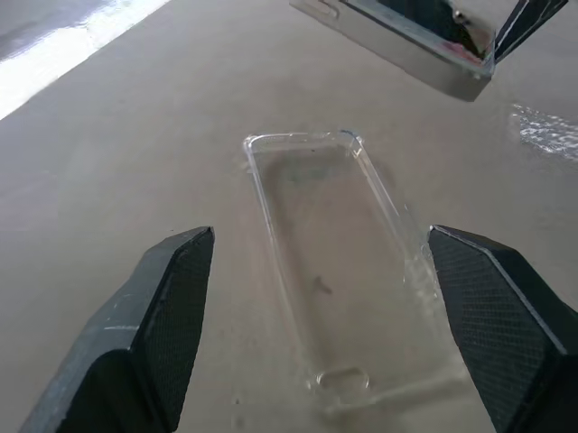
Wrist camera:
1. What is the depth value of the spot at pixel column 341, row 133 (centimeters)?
19.3 centimeters or so.
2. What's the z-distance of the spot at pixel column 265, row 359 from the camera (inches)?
4.6 inches or so.
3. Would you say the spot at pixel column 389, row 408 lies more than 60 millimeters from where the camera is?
yes
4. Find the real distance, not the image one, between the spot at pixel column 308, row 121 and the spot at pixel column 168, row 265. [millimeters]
145 millimeters or so.
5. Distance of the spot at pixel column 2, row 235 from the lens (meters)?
Maybe 0.132 meters.
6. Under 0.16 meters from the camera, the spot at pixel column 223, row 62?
no
